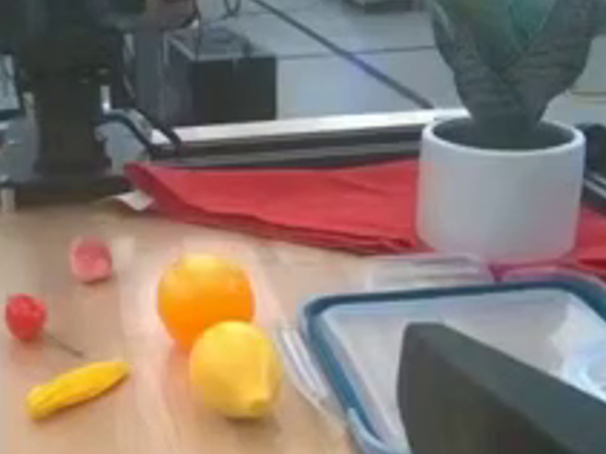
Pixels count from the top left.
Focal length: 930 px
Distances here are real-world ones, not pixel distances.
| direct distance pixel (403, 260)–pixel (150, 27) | 8.6 inches |
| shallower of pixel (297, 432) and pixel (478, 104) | pixel (297, 432) |
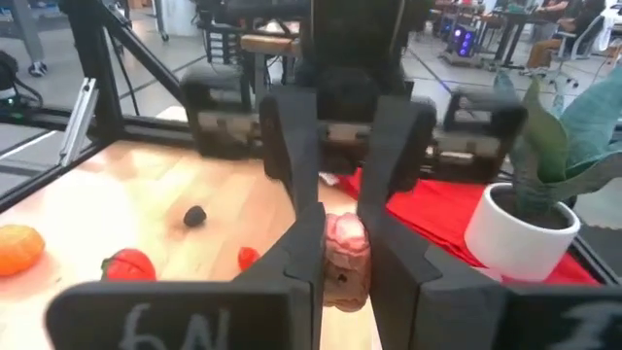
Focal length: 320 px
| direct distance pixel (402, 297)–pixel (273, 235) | 13.3 inches |
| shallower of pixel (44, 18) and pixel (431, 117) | pixel (431, 117) |
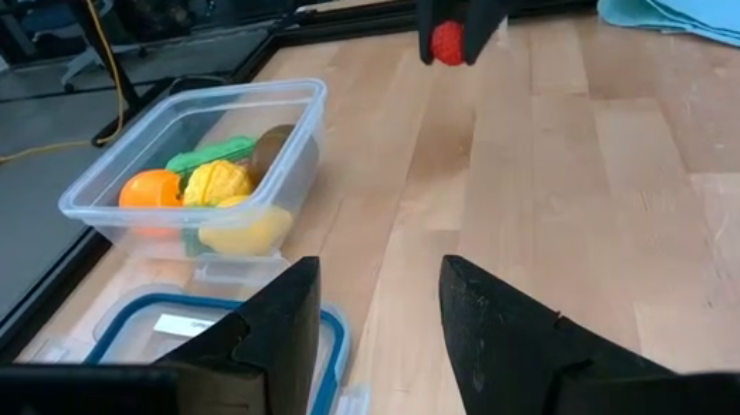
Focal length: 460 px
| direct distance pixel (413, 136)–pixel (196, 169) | 7.3 inches |
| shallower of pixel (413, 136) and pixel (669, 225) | pixel (669, 225) |
